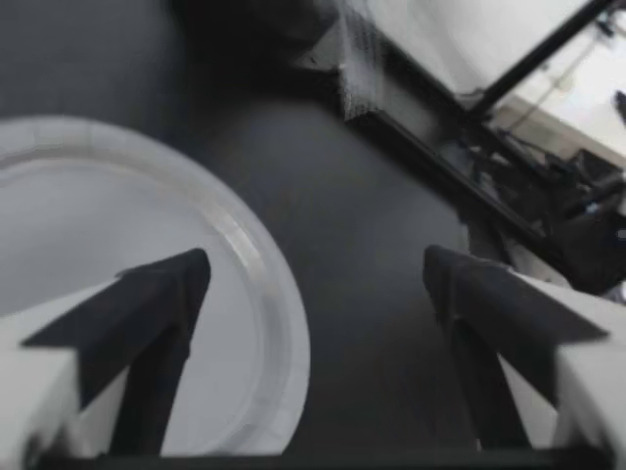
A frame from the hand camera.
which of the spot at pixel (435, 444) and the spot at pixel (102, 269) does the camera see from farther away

The spot at pixel (435, 444).

